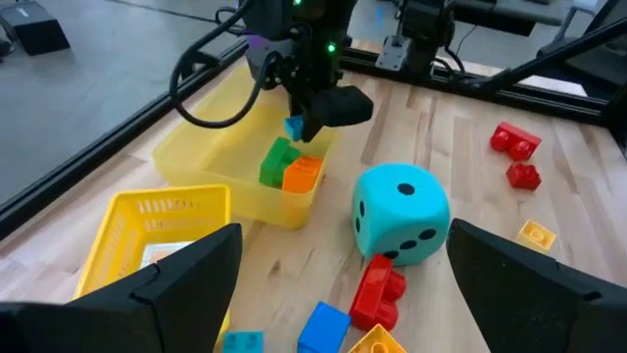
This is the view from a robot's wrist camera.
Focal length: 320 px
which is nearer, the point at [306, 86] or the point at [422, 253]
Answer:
point at [422, 253]
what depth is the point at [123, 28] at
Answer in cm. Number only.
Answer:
307.7
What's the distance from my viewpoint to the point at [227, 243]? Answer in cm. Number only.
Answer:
9.2
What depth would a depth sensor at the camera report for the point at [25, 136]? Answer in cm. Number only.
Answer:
186.5
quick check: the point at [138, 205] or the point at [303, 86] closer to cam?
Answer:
point at [138, 205]
